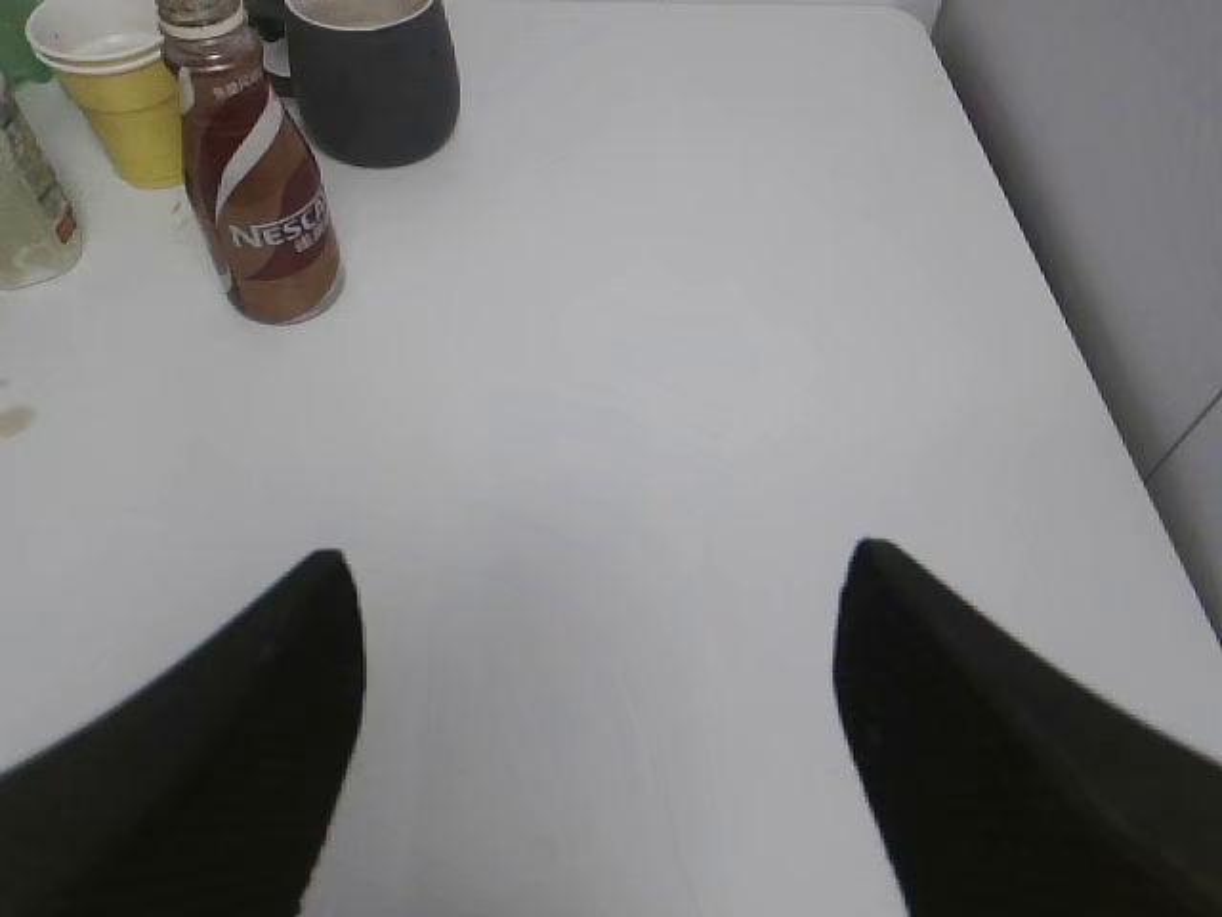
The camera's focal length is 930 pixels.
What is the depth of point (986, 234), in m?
0.51
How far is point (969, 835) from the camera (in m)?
0.09
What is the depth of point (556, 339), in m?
0.45
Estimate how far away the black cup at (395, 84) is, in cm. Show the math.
Real size ≈ 8.7 cm
Opposite edges: (293, 84), (459, 84)
Size in pixels = 459 - 293 = 166 px
Depth = focal length · real size / size in pixels = 930 · 8.7 / 166 = 48.7 cm
